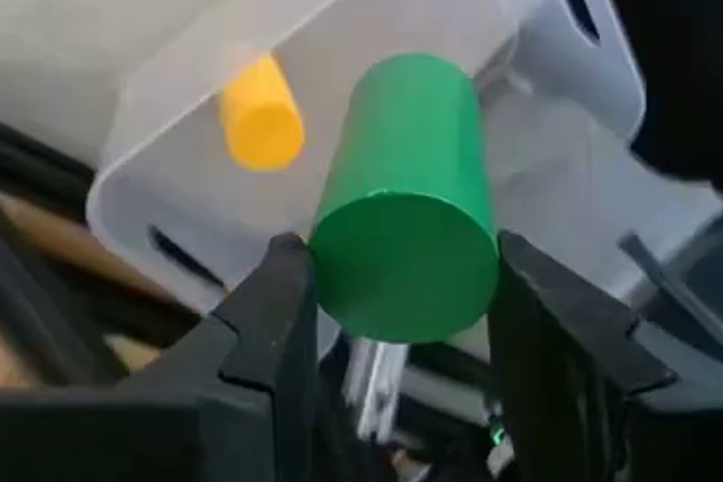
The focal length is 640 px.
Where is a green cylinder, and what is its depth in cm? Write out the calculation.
Position in the image: (402, 240)
Edge pixels: (317, 211), (486, 189)
Size in the image = sqrt((486 - 317)^2 + (211 - 189)^2) = 170 px
Physical size ≈ 2.8 cm
Distance = focal length * physical size / size in the image = 640 * 2.8 / 170 = 10.5 cm
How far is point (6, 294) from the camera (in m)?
0.207
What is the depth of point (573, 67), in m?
0.277
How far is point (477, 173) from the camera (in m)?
0.109
